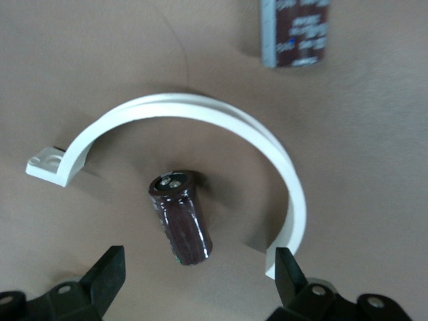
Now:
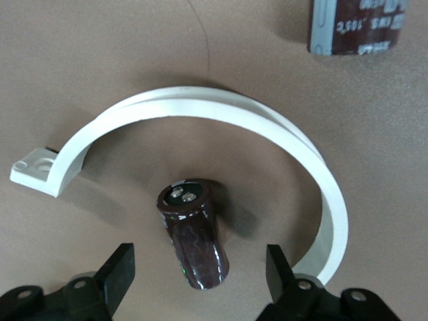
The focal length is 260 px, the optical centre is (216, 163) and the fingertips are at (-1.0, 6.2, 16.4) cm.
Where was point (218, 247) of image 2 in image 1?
[201, 227]
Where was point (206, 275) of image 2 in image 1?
[192, 251]
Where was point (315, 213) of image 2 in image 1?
[281, 198]
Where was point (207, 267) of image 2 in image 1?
[192, 244]
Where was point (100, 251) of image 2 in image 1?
[101, 238]
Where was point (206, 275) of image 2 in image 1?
[192, 252]
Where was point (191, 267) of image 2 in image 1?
[178, 244]
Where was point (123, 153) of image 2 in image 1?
[119, 149]
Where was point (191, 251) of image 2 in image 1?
[178, 230]
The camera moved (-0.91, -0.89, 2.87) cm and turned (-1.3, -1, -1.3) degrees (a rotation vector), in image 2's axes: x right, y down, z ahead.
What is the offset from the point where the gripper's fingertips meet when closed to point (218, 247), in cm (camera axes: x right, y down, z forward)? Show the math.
In image 1: (201, 227)
Lens distortion: small
Without the rotation = (201, 227) rotated by (1.3, 1, 1.3) degrees = (204, 220)
Shift in y = 220 - 247 = -27 px
Pixels from centre = 220 - 163 = 57 px
Depth = (focal length · move down - pixels from centre · move ahead) / shift = (260 · (-0.89) - 57 · 2.87) / (-27) = (-231.4 - 163.59) / (-27) = -394.99 / (-27) = 14.6 cm
Right of the camera = (x - centre x) · depth / focal length = (218 - 216) · 14.6 / 260 = 0.1 cm
Down from the camera = (y - centre y) · depth / focal length = (247 - 163) · 14.6 / 260 = 4.7 cm
Offset = (right, down, depth) - fingertips = (0.1, 4.7, 14.6) - (-1.0, 6.2, 16.4) = (1.1, -1.5, -1.8) cm
If I closed now, would that point be between the fingertips? maybe
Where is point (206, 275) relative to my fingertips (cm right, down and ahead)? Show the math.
In image 1: (192, 251)
Lens distortion: small
Without the rotation = (192, 251) rotated by (1.3, 1, 1.3) degrees = (195, 244)
Shift in y = 244 - 275 = -31 px
Pixels from centre = 244 - 163 = 81 px
Depth = (focal length · move down - pixels from centre · move ahead) / shift = (260 · (-0.89) - 81 · 2.87) / (-31) = (-231.4 - 232.47) / (-31) = -463.87 / (-31) = 15.0 cm
Right of the camera = (x - centre x) · depth / focal length = (206 - 216) · 15.0 / 260 = -0.6 cm
Down from the camera = (y - centre y) · depth / focal length = (275 - 163) · 15.0 / 260 = 6.5 cm
Offset = (right, down, depth) - fingertips = (-0.6, 6.5, 15.0) - (-1.0, 6.2, 16.4) = (0.4, 0.3, -1.4) cm
If I closed now, would that point be between the fingertips? yes
